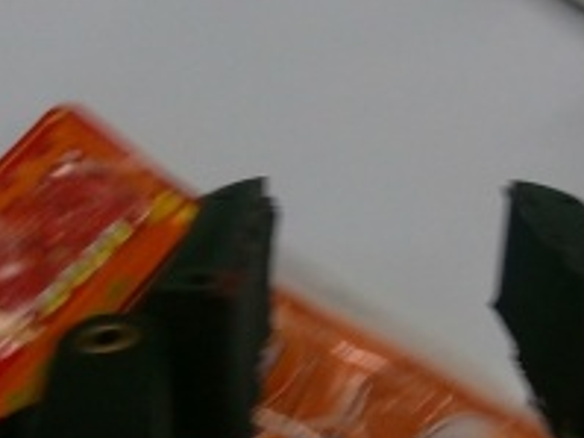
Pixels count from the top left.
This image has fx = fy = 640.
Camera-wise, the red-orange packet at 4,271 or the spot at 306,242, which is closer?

red-orange packet at 4,271

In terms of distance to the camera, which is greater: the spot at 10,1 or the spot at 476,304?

spot at 10,1

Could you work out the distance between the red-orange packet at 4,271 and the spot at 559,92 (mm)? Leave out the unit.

310

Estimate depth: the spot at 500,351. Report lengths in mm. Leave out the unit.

246

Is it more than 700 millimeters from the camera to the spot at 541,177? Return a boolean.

False

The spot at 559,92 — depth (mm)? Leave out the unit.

370

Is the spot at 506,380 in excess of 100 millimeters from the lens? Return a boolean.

True

